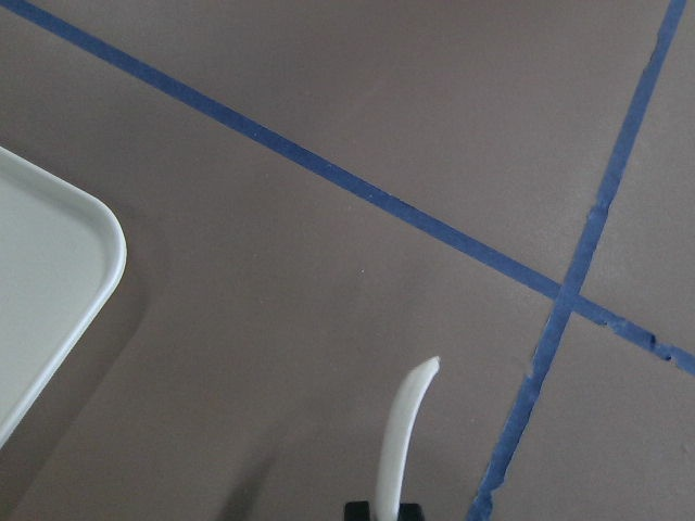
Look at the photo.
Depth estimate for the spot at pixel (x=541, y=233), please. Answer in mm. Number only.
271
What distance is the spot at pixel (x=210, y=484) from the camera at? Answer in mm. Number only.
219
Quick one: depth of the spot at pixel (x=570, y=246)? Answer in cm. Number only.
27.0
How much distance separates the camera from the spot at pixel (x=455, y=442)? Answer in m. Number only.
0.234
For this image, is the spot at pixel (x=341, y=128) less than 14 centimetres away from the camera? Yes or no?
no
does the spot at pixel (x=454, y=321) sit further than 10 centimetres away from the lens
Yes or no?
yes
